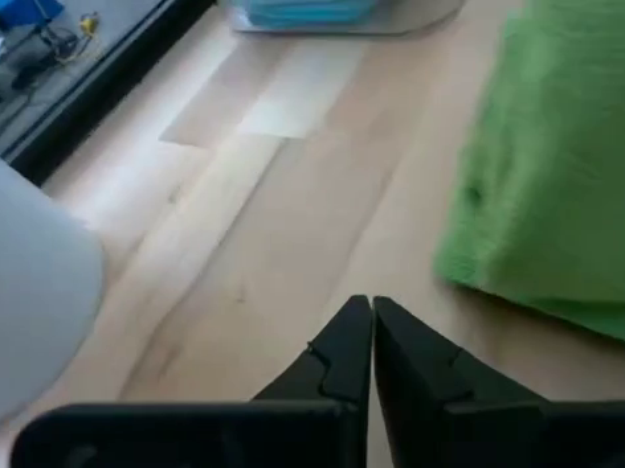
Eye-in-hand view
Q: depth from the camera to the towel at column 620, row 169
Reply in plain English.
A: Depth: 8.2 cm.
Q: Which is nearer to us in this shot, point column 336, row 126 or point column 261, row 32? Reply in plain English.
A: Looks like point column 336, row 126.
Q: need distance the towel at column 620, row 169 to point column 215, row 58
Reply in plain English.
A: approx 23.5 cm
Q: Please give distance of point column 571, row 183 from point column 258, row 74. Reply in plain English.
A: 18.8 cm
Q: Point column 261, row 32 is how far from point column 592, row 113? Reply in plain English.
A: Somewhere around 22.4 cm.
